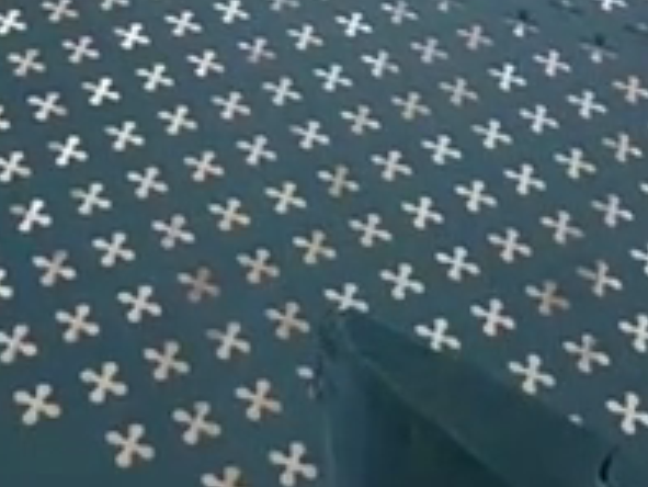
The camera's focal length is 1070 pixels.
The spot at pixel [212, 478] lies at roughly 6.6 inches from the camera.
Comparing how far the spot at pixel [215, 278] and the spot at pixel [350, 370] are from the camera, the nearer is the spot at pixel [350, 370].
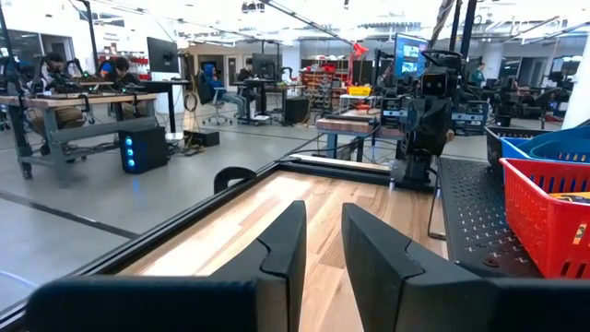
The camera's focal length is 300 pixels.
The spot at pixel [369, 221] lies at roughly 3.4 inches from the camera.
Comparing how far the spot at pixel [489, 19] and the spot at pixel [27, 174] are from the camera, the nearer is the spot at pixel [27, 174].
